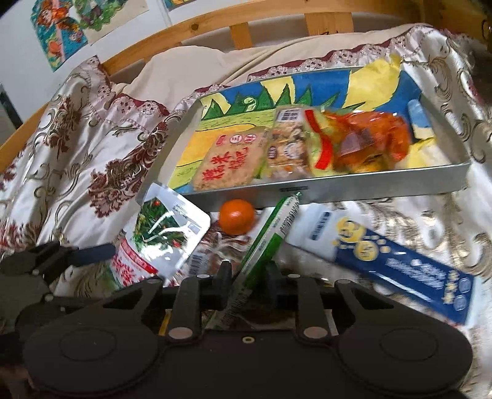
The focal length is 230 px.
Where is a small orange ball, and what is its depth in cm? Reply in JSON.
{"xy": [236, 215], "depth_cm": 19.4}
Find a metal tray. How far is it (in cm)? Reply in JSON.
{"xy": [436, 179], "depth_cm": 14.4}
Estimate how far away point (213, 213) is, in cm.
22.4
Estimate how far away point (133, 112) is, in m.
0.408
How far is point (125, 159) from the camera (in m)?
0.312
